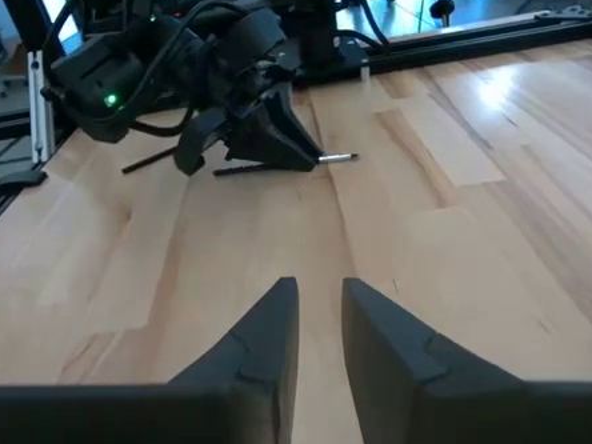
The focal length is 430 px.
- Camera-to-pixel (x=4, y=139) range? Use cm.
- 60.8 centimetres
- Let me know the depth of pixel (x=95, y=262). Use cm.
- 33.8 centimetres
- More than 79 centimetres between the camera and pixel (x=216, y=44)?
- No
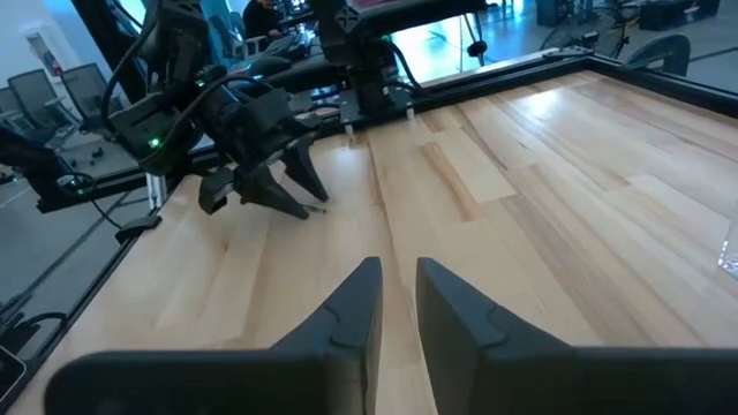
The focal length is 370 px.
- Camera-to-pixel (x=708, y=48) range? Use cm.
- 271.6 centimetres
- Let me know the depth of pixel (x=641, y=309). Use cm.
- 24.3 centimetres
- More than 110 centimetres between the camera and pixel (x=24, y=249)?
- Yes
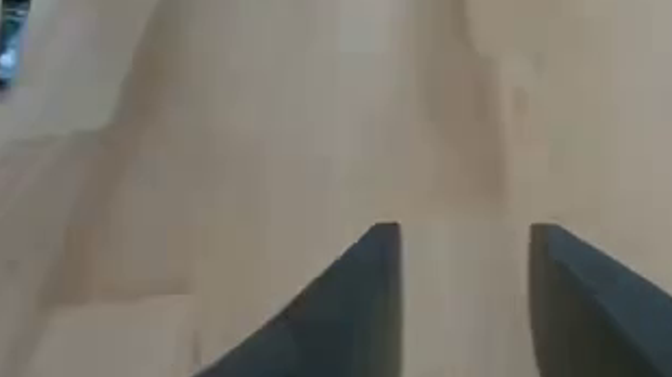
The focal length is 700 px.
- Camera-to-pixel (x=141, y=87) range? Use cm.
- 28.3 centimetres
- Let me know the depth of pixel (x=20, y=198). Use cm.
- 25.2 centimetres
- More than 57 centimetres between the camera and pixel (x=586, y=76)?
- No
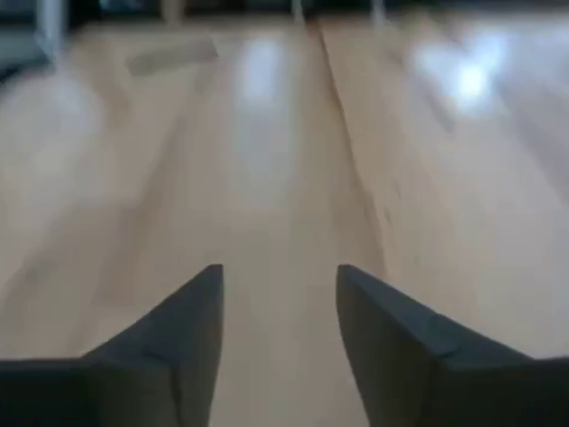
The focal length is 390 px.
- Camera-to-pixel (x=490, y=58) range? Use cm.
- 40.3 centimetres
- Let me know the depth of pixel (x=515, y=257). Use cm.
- 20.1 centimetres
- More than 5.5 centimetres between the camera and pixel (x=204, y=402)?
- Yes
